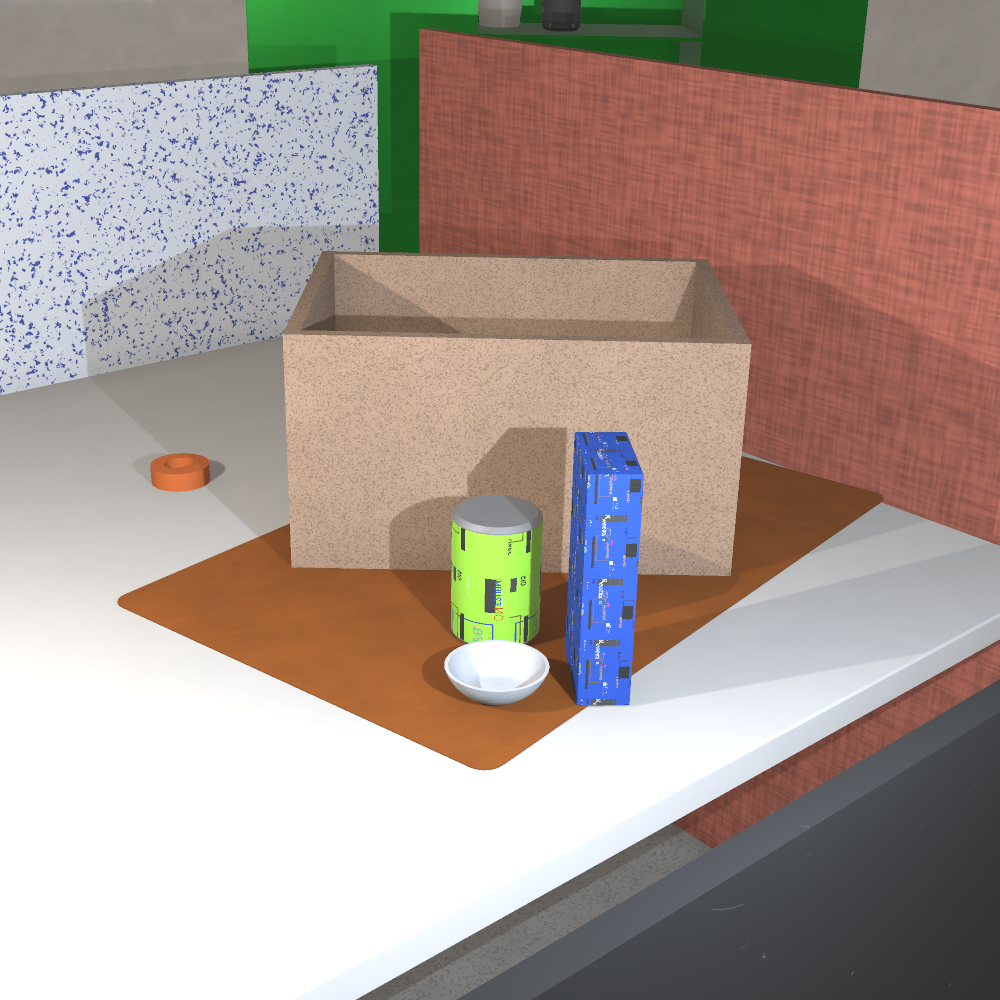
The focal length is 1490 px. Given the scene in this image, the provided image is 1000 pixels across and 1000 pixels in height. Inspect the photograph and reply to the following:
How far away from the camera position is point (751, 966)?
2.391 feet

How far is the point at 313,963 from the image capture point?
0.868 meters

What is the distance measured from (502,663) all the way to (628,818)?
206 mm

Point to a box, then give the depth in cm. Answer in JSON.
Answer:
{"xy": [603, 567], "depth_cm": 109.3}

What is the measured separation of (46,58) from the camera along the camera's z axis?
342.1 centimetres

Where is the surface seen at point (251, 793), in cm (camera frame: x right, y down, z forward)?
(-17.1, 20.2, 102.5)

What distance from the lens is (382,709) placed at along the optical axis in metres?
1.128

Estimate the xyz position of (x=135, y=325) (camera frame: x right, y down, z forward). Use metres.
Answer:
(-0.457, -0.219, 1.864)

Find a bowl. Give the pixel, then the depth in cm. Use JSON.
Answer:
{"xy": [496, 671], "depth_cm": 117.4}

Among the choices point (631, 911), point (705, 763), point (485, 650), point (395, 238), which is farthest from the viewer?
point (395, 238)

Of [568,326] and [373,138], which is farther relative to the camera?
[373,138]

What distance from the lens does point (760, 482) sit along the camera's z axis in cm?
156.5

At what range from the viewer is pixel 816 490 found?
1.548 m

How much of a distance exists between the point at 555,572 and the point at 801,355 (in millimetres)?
494

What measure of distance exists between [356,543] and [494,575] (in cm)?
20.2

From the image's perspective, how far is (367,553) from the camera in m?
1.347

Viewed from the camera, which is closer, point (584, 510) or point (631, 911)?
point (631, 911)

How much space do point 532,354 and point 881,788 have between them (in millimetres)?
602

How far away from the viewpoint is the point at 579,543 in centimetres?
111.7
